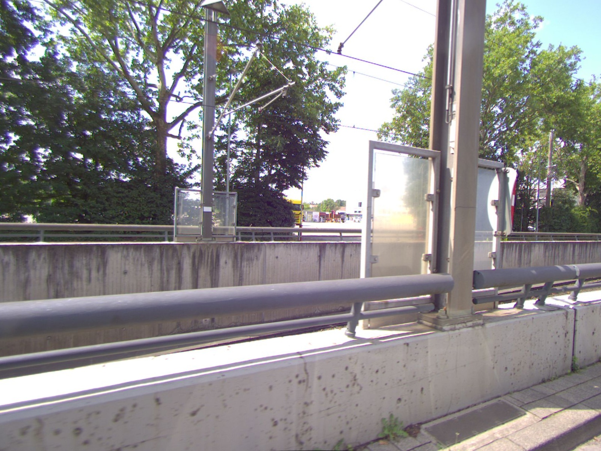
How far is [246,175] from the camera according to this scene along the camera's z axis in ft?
74.3

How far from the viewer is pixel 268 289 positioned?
10470mm

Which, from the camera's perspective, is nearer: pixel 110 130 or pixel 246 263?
pixel 246 263

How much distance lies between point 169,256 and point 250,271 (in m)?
2.15

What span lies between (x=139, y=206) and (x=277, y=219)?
7446mm

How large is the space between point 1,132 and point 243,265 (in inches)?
586

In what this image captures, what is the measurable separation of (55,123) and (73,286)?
11590 mm

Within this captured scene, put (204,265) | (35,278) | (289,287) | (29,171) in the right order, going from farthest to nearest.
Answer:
(29,171) > (289,287) > (204,265) > (35,278)

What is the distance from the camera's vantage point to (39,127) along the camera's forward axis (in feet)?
59.9

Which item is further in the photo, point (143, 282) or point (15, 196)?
point (15, 196)

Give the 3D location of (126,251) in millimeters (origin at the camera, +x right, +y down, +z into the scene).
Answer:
(-3992, 581, 8746)

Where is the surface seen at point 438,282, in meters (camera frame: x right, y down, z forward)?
(0.97, 0.38, 2.54)

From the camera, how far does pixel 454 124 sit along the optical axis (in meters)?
2.68

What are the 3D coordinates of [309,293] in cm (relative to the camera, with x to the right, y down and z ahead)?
(27, 197, 1112)

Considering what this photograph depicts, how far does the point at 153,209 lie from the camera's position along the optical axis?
18.9 meters

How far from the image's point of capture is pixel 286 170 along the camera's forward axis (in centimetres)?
2357

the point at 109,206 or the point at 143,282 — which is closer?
the point at 143,282

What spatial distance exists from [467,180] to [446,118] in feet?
1.65

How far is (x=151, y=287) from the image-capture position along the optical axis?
9.07 metres

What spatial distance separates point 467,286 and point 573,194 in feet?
157

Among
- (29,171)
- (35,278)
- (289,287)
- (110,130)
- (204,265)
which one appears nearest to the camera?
(35,278)

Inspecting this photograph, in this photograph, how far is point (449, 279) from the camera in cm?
269

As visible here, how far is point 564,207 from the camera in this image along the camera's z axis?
122ft
